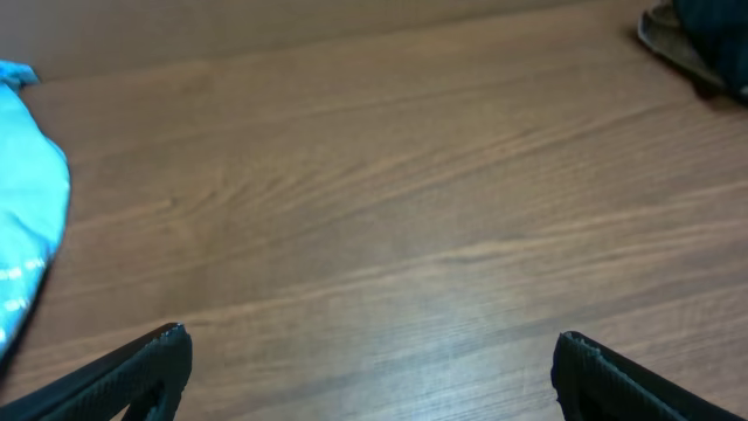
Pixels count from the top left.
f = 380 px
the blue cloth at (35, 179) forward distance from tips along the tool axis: 26.0 cm.
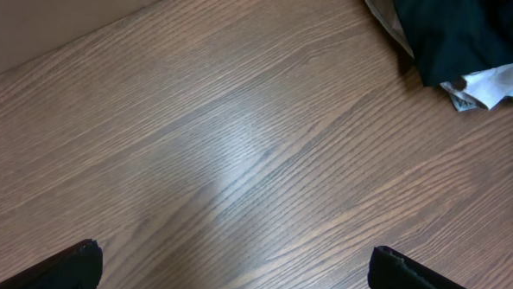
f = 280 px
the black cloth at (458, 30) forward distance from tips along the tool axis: 28.9 cm.
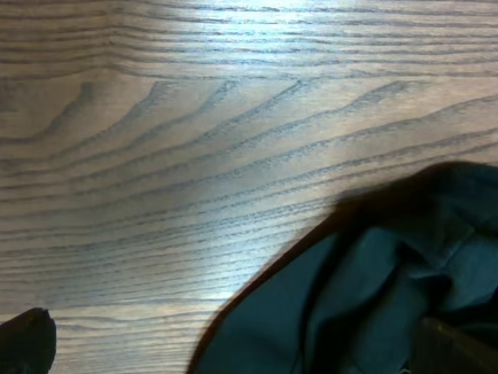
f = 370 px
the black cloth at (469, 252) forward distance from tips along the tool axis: 6.6 cm.
